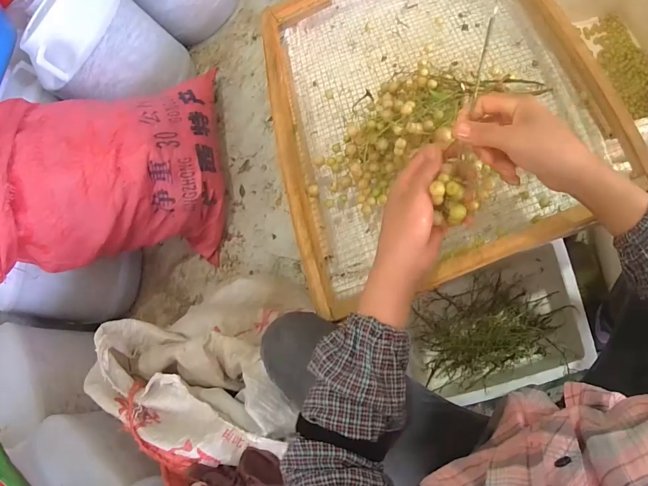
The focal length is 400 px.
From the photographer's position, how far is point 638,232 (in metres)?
0.25

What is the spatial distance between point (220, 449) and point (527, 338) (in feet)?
1.92

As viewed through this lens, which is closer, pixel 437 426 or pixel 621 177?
pixel 621 177

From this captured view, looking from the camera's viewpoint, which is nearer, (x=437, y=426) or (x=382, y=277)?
(x=382, y=277)

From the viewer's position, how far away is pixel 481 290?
0.79 meters

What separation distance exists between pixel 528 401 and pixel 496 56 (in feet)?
1.63

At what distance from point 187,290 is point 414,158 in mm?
963

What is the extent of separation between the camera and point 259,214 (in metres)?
1.10

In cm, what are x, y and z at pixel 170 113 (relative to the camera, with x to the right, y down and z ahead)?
(-40.8, -31.5, 94.3)

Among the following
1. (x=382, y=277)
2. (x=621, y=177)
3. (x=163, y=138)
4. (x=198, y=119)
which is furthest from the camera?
(x=198, y=119)

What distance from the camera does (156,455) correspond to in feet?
1.80

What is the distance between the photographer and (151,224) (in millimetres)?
963

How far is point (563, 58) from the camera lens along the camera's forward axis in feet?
1.57

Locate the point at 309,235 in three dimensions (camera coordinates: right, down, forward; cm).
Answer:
(-1.9, -1.0, 53.2)

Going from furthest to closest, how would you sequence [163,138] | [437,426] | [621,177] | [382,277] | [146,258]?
[146,258], [163,138], [437,426], [382,277], [621,177]

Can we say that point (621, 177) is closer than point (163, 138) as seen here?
Yes

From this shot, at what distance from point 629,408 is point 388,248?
0.26 meters

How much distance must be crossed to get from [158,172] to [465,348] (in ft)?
2.54

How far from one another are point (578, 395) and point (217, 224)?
939mm

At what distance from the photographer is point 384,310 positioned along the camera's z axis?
1.193 feet

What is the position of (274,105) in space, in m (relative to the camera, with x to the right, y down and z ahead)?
(-0.085, -0.209, 0.599)

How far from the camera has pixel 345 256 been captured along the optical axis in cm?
58.6

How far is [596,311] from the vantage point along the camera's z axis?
605mm
